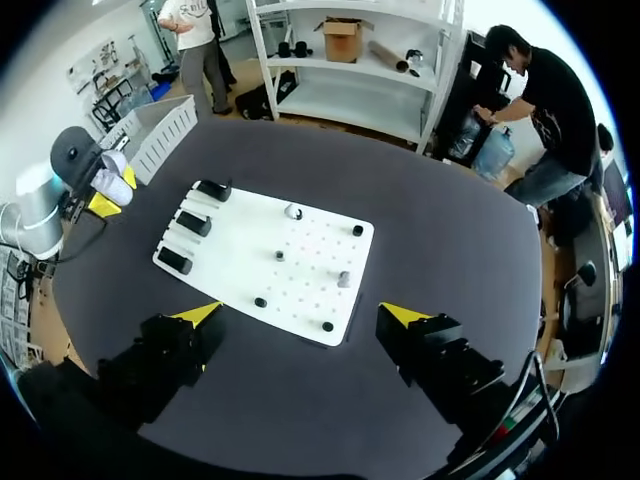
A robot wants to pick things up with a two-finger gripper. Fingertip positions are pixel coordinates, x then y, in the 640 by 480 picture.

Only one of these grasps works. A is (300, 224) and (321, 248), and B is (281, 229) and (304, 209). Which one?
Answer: B

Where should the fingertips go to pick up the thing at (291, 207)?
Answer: [[279, 223], [307, 216]]

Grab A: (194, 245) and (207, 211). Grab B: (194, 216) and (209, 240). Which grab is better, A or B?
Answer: A

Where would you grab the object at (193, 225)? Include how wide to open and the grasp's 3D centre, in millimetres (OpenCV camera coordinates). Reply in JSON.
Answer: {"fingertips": [[191, 239], [204, 214]], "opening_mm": 43, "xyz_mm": [-160, -10, 279]}

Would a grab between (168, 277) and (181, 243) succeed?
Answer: Yes

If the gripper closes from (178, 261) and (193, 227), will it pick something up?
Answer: No

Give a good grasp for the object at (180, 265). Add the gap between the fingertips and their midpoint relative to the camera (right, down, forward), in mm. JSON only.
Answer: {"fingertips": [[172, 276], [184, 249]], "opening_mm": 43, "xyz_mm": [-182, 41, 257]}

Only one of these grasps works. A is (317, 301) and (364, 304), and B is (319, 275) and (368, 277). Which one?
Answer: B

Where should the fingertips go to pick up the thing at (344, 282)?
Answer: [[328, 278], [358, 278]]

